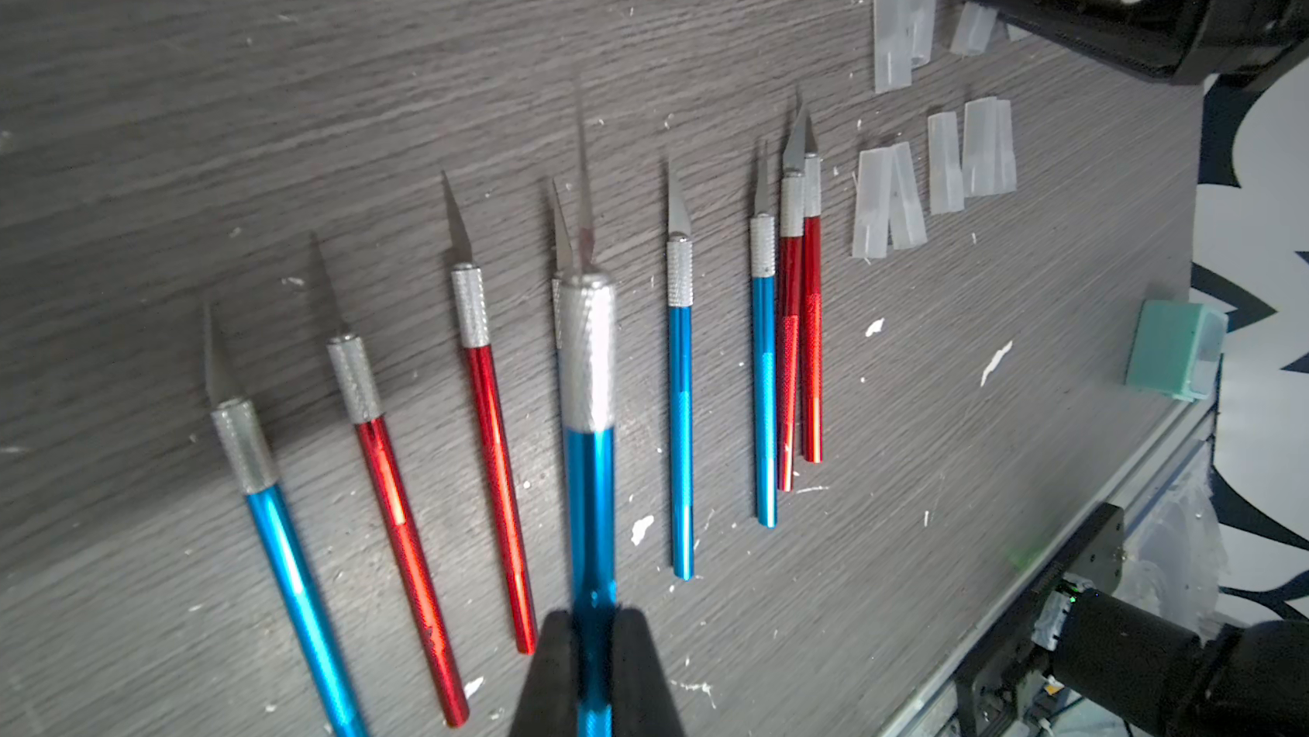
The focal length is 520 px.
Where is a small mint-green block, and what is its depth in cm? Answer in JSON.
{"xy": [1183, 330], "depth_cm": 35.3}
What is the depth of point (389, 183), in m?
0.13
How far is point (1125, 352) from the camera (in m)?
0.37
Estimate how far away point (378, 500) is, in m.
0.14
